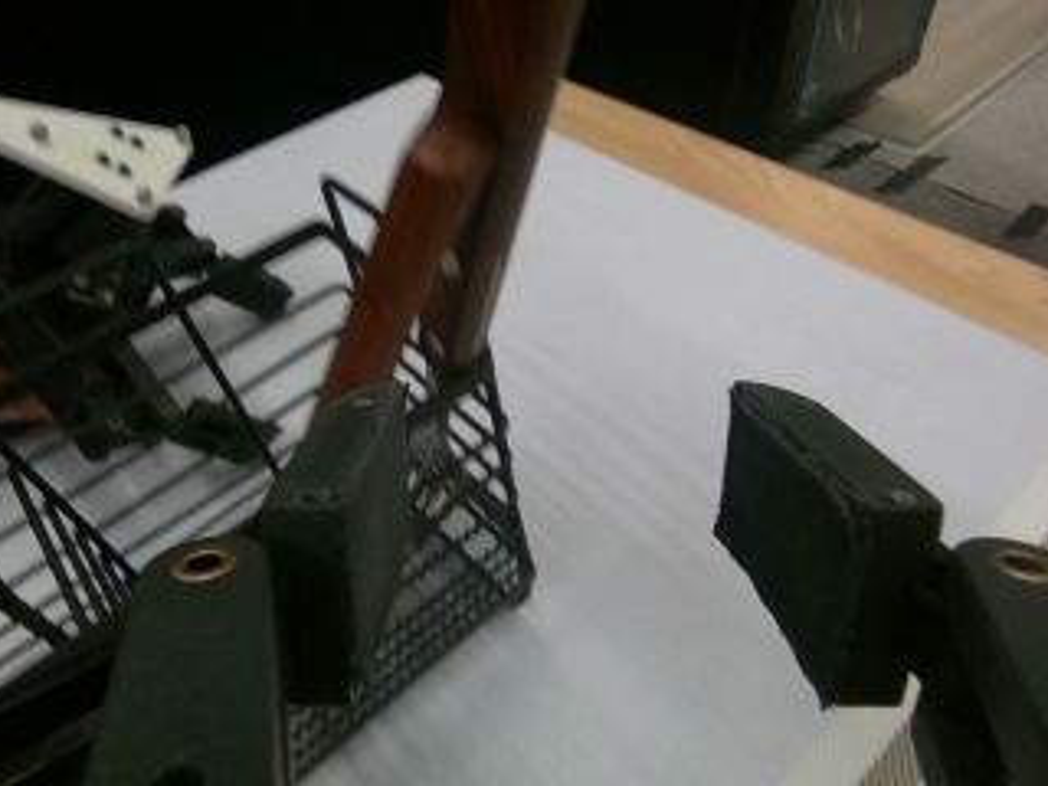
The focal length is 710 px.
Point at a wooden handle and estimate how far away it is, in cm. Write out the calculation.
Location: (456, 204)
Edges: (397, 186), (511, 225)
Apparent span = sqrt((511 - 397)^2 + (225 - 186)^2) = 120 px
Physical span ≈ 2.0 cm
Depth = focal length * physical span / apparent span = 710 * 2.0 / 120 = 11.8 cm
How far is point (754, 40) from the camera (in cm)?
137.1
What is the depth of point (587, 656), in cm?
23.8
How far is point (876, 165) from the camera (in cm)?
161.7
